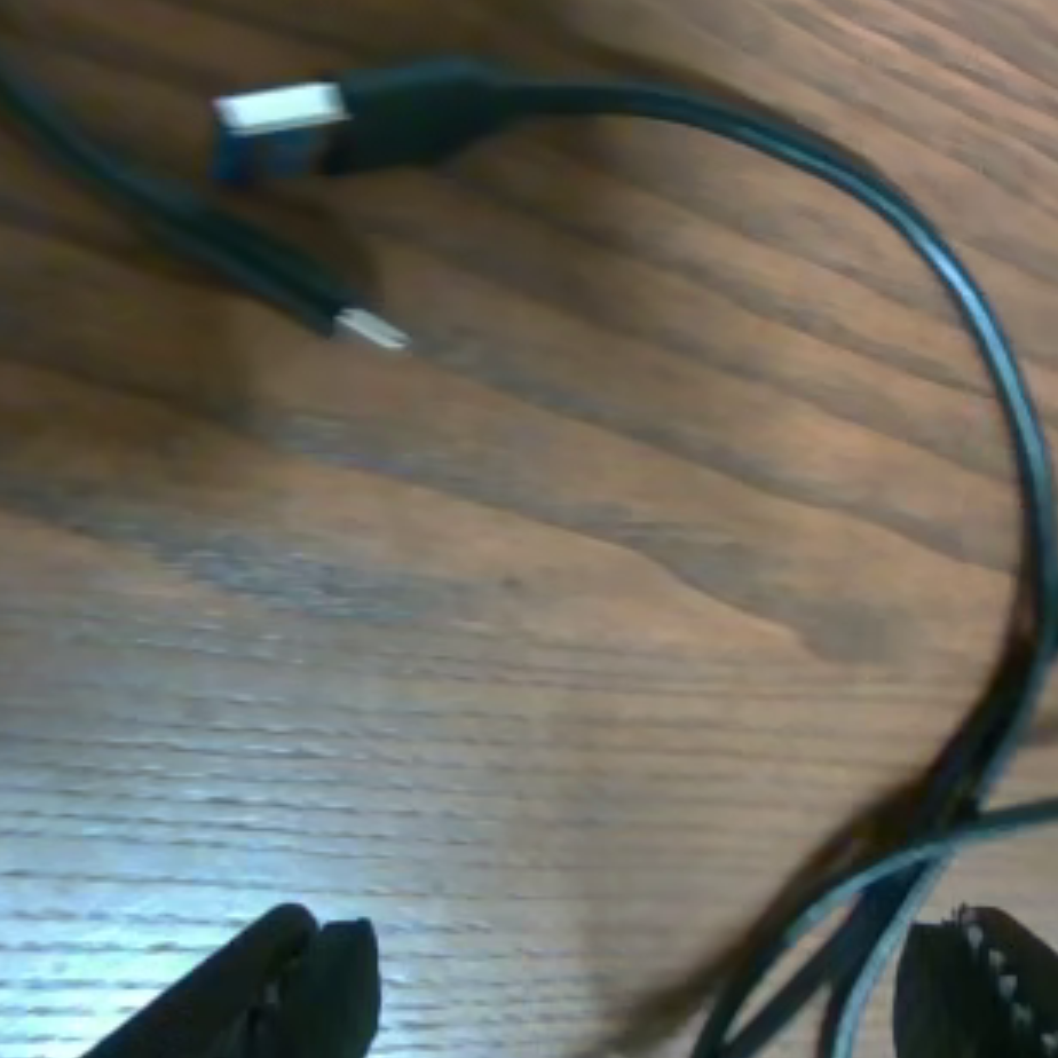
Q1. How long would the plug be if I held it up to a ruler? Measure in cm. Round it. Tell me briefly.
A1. Looks like 4 centimetres.

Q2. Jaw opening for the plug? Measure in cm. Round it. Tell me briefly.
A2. Around 1 centimetre across.

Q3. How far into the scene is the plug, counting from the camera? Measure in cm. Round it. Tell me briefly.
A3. Close to 14 centimetres.

